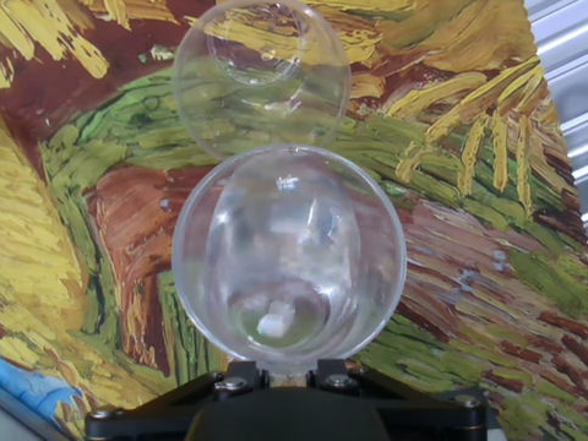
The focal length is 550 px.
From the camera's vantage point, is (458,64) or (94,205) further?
(94,205)

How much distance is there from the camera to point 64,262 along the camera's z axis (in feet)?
1.229

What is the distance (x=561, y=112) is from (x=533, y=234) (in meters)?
0.092

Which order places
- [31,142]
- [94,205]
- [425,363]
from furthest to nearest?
[425,363] → [94,205] → [31,142]

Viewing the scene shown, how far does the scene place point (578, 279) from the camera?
427 mm

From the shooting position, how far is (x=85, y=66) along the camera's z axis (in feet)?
1.008

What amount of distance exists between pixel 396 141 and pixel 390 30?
0.227 ft

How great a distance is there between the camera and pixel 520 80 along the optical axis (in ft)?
1.104

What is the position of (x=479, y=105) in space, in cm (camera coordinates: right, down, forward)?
(11.5, -7.1, 34.3)

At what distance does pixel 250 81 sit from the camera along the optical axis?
0.321 metres

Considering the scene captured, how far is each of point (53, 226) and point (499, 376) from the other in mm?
373

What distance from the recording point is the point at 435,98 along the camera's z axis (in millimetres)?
338

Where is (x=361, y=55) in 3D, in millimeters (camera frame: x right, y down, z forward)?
(39, -95, 320)

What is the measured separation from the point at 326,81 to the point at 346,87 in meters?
0.012

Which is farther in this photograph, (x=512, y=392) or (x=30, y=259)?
(x=512, y=392)

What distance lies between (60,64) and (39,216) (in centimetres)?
10.2

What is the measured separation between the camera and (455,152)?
1.173 ft

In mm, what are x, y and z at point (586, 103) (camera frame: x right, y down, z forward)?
(185, -74, 352)

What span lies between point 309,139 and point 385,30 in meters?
0.077

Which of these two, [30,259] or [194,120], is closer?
[194,120]

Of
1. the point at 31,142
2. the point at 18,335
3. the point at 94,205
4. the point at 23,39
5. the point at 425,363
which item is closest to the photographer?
the point at 23,39

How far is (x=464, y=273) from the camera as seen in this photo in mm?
413

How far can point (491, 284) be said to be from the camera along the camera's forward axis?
16.60 inches
